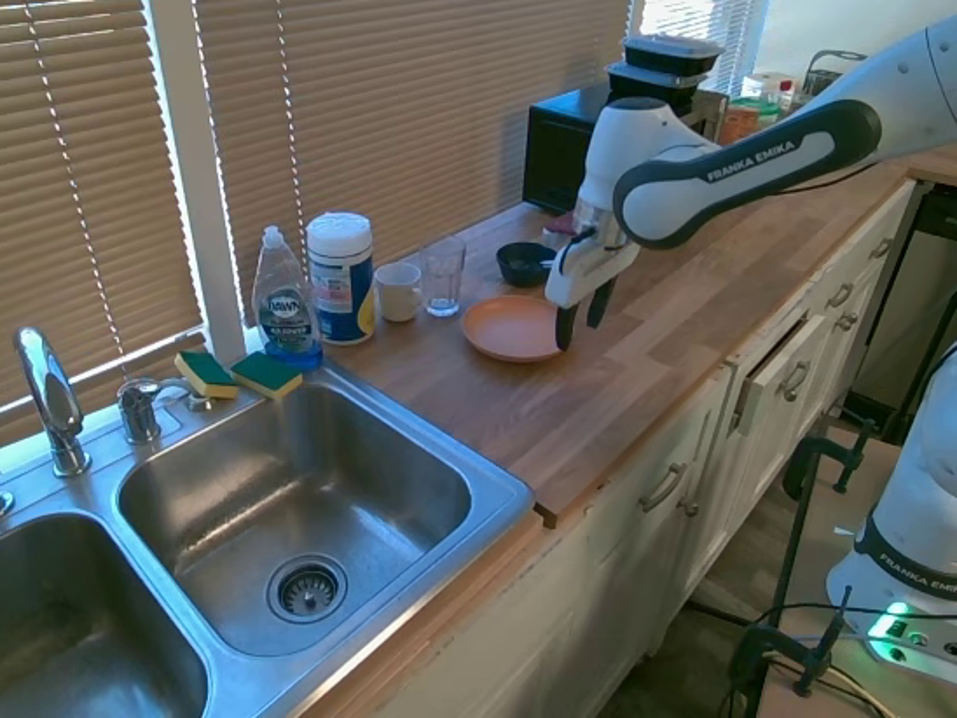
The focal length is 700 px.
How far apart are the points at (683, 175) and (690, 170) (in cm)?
0.8
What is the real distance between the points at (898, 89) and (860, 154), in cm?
6.3
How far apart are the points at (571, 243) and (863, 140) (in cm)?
32.2
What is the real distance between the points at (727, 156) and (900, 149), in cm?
14.7
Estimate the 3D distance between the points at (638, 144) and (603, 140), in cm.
4.1
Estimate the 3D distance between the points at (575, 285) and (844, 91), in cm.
35.7
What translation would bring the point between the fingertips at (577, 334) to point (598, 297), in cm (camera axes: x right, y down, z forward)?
3.1, -5.4, -0.1
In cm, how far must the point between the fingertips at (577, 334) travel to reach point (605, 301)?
6.3
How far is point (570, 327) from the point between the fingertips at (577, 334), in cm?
7.0
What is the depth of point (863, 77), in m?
0.652
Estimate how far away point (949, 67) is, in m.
0.606
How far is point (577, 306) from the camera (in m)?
0.955
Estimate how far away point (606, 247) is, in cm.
91.8
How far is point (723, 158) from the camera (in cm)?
70.5
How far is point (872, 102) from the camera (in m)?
0.640
